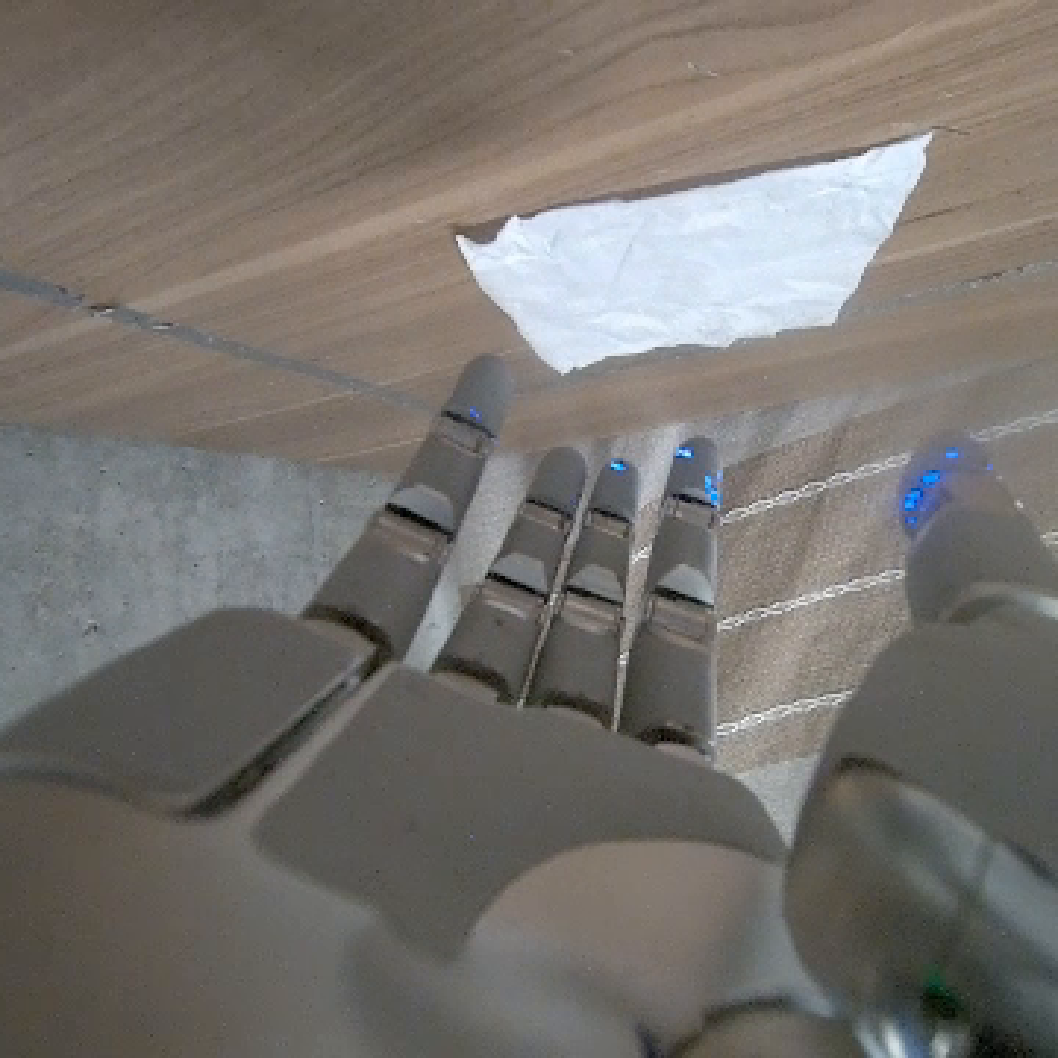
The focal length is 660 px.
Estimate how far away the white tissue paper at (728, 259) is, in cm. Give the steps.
Real size ≈ 19.7 cm
Opposite edges: (501, 305), (893, 227)
Size in pixels = √((893 − 501)² + (305 − 227)²) = 400 px
Distance from the camera = focal length × real size ÷ size in pixels = 660 × 19.7 ÷ 400 = 32.5 cm
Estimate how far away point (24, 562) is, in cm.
46.5
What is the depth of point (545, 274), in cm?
31.5
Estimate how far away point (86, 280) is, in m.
0.283
